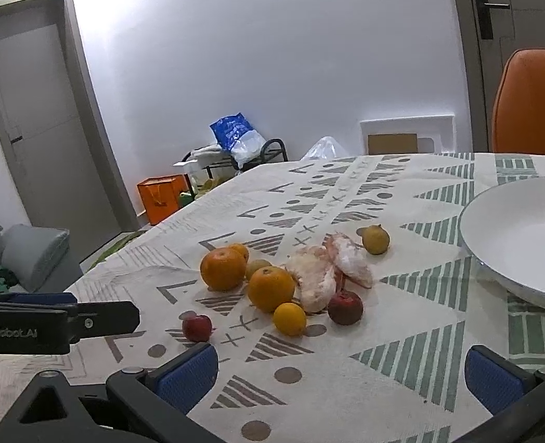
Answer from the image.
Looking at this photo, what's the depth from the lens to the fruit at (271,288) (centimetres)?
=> Approximately 29.7 centimeters.
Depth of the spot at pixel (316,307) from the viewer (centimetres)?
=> The camera is 28.7 centimeters from the spot at pixel (316,307).
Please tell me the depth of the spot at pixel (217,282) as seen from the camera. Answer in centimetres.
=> I'd estimate 34.7 centimeters.
